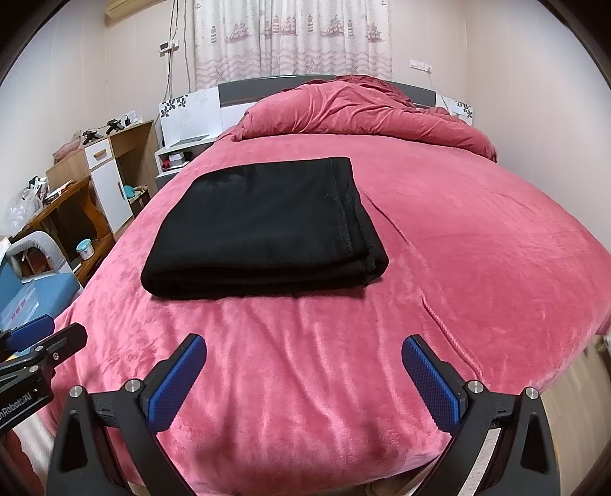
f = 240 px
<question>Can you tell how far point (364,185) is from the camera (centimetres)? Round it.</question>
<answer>48 cm</answer>
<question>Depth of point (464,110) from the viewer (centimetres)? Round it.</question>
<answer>153 cm</answer>
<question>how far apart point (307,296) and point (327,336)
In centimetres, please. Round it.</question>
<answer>5 cm</answer>
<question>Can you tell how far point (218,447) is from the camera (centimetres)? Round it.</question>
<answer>13 cm</answer>
